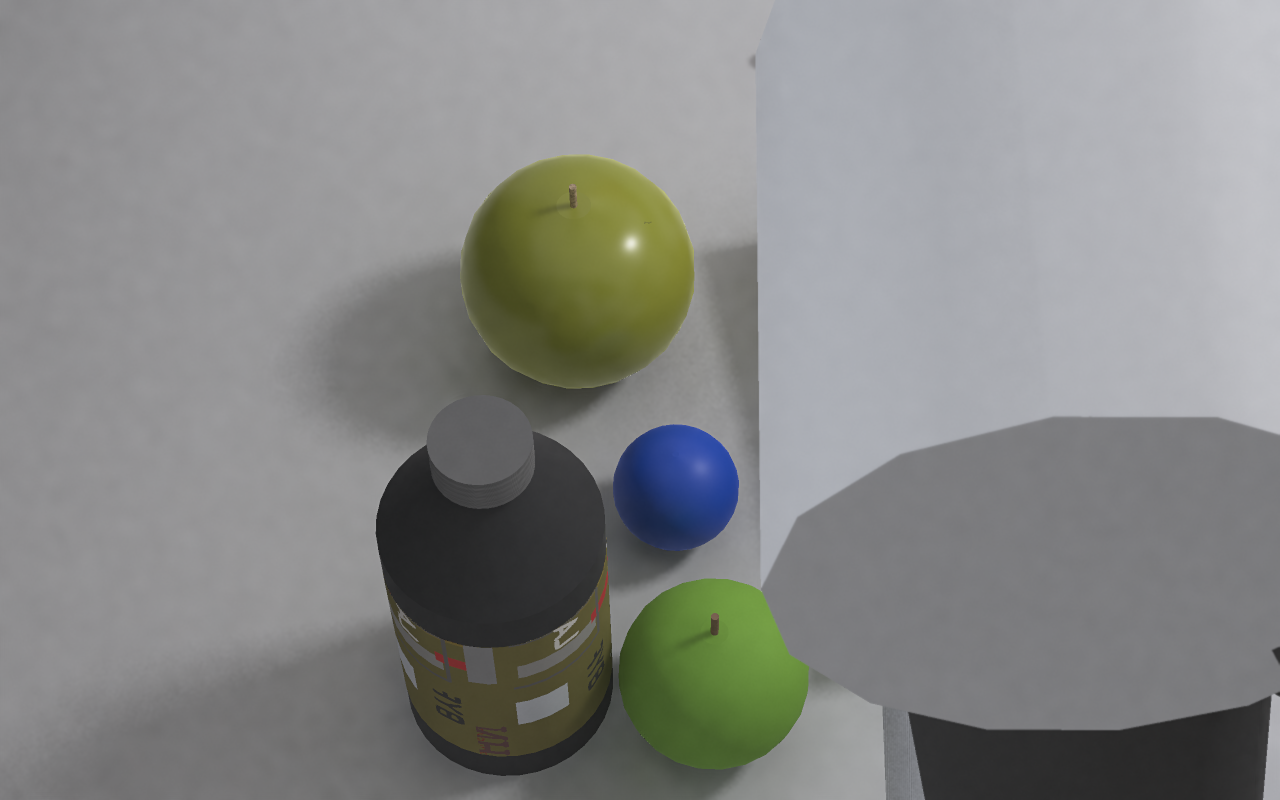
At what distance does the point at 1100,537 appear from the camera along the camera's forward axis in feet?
1.29

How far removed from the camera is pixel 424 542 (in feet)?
2.35

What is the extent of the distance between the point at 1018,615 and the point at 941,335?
6.0 centimetres

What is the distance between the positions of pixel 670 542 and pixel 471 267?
11.7 centimetres

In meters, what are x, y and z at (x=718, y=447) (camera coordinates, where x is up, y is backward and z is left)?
(-0.016, -0.831, -0.026)

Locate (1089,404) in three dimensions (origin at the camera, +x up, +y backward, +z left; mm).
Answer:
(-1, -366, -67)

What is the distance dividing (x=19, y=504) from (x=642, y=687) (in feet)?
0.79

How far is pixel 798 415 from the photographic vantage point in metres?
0.40

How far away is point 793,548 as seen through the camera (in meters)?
0.40

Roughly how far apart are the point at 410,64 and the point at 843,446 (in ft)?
2.01

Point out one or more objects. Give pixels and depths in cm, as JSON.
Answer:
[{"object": "bottle", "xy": [498, 590], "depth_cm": 71.3}]

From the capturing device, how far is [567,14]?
3.231ft

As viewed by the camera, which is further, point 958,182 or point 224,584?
point 224,584

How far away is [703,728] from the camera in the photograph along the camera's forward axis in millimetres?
766

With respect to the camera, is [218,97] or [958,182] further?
[218,97]

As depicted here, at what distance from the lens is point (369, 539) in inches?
33.63

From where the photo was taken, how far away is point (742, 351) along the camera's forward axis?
89.5 cm

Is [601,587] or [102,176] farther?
[102,176]
